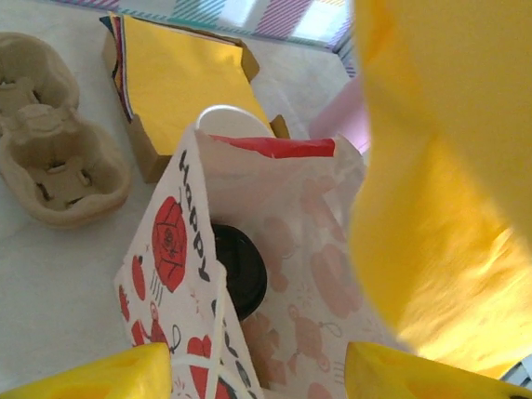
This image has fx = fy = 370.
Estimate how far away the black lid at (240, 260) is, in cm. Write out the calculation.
True size ≈ 7.4 cm
Opposite edges: (229, 226), (256, 309)
Size in the image = √((256 − 229)² + (309 − 226)²) = 87 px
Distance from the camera = focal length × true size / size in the image = 370 × 7.4 / 87 = 31.5 cm
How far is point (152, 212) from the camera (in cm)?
23.7
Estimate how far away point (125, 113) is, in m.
0.45
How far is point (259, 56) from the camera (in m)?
0.67
